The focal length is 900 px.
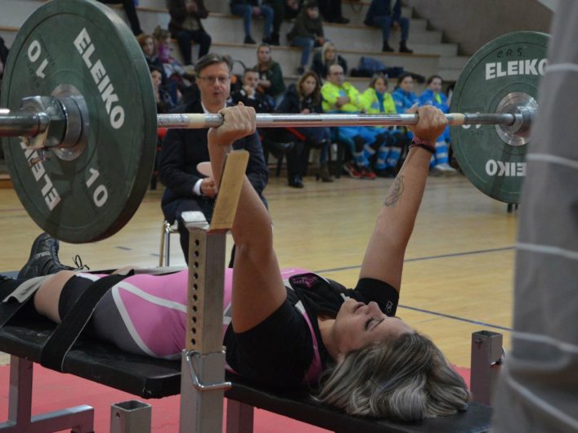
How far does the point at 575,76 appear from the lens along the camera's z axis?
1.89 feet

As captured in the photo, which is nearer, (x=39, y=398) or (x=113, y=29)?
(x=113, y=29)

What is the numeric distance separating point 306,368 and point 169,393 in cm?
32

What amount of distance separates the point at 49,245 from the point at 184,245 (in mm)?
1285

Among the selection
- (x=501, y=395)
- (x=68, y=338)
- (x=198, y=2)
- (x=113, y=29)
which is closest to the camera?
(x=501, y=395)

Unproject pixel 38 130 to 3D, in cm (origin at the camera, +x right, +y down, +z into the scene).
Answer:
(-51, -18, 182)

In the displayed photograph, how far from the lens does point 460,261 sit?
221 inches

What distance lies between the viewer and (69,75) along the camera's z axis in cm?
187

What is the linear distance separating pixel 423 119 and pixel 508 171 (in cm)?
66

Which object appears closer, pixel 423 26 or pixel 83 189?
pixel 83 189

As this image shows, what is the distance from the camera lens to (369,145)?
1088 centimetres

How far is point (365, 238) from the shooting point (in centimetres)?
636

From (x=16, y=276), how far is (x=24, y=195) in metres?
0.99

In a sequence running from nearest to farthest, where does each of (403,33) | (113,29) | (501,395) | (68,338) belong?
(501,395) → (113,29) → (68,338) → (403,33)

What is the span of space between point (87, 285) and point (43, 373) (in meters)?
1.05

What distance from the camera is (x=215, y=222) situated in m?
1.75

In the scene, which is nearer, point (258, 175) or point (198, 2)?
point (258, 175)

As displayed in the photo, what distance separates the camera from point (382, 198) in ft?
29.7

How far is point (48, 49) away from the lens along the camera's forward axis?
6.35ft

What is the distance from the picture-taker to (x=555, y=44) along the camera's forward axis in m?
0.59

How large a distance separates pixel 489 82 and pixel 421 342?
1457 millimetres

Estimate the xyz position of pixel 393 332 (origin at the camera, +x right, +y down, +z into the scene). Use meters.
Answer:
(0.24, 0.26, 2.06)

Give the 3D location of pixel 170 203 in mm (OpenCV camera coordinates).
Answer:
(-565, -60, 4272)
